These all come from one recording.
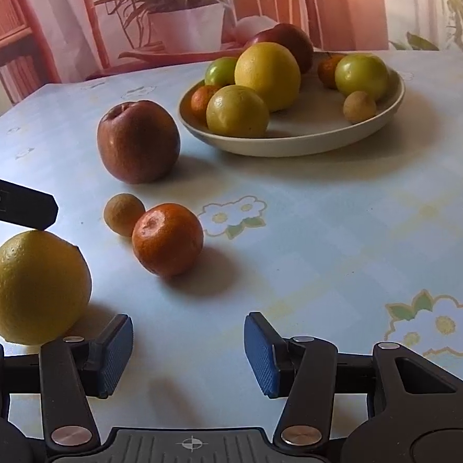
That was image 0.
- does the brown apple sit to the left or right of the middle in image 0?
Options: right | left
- left
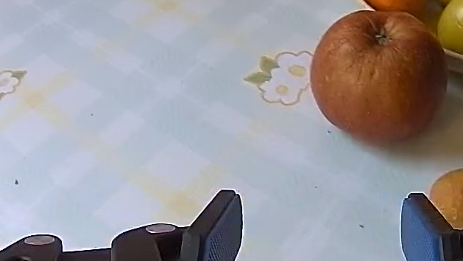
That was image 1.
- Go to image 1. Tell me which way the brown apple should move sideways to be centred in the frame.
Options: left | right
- left
